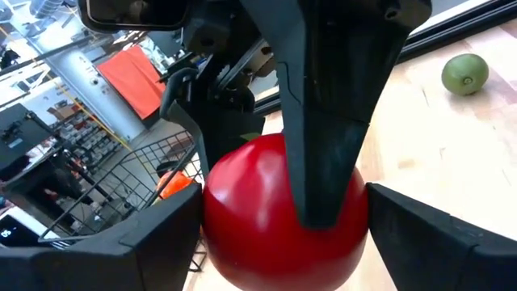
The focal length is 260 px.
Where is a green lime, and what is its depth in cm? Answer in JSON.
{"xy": [465, 69], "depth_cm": 31.8}
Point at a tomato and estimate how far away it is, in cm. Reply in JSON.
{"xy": [271, 255], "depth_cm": 8.3}
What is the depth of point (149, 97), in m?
5.475
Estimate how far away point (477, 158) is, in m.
0.257
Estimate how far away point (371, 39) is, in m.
0.087
